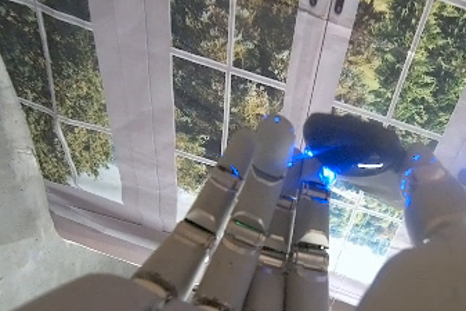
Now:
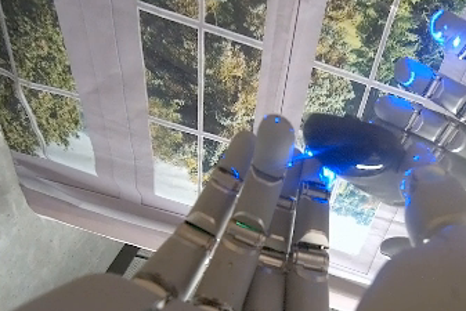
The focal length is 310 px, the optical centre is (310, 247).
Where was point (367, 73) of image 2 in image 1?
[384, 112]
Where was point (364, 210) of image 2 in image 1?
[380, 240]
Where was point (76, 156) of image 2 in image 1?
[105, 186]
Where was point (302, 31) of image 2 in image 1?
[323, 73]
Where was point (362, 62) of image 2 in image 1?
[380, 102]
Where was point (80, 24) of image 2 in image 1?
[118, 67]
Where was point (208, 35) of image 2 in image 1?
[234, 77]
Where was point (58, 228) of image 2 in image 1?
[81, 252]
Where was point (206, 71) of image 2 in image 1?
[231, 109]
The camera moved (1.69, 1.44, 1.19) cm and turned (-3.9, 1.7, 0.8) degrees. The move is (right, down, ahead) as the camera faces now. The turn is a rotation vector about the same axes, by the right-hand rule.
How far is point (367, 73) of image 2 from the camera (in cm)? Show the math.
In image 1: (384, 112)
Lens distortion: small, but non-square pixels can throw off triangulation
Estimated depth ~ 58.7 cm
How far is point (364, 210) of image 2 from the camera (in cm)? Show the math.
In image 1: (380, 240)
Lens distortion: small
Corrected for the turn = (380, 240) rotated by (3.9, -1.7, -0.8) degrees = (370, 218)
Parallax in y = 218 - 210 = 8 px, too small to triangulate
Estimated depth ~ 76.4 cm
